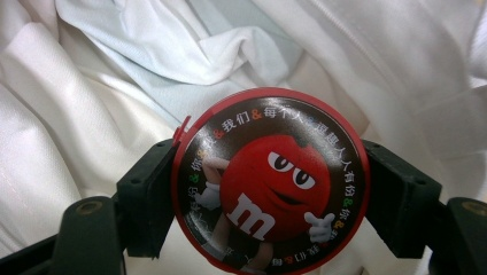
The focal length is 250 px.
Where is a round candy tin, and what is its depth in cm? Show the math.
Location: (269, 179)
Edges: (172, 181), (368, 181)
Apparent span = 368 − 172 = 196 px
Actual span ≈ 5.4 cm
Depth = focal length × actual span ÷ apparent span = 250 × 5.4 ÷ 196 = 6.9 cm
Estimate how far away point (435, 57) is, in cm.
10.4
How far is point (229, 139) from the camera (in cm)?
6.6
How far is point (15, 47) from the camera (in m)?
0.146
